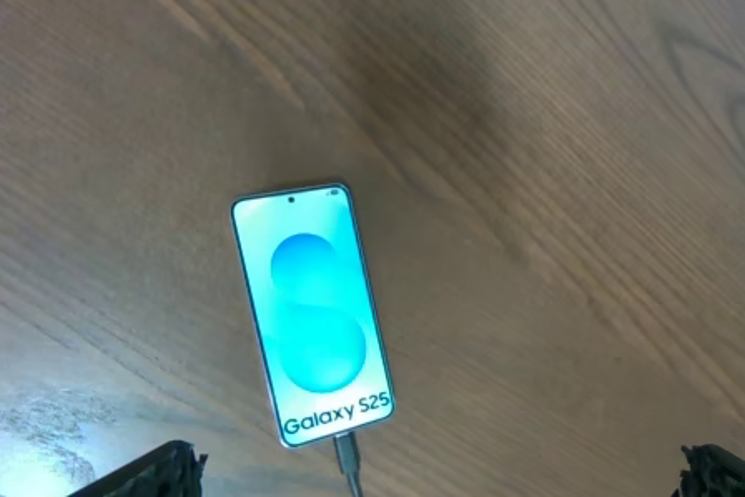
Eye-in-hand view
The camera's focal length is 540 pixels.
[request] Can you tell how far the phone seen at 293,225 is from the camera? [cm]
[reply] 31.1
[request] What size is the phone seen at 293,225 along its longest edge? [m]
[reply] 0.144
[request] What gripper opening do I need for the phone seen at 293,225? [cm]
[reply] 6.7
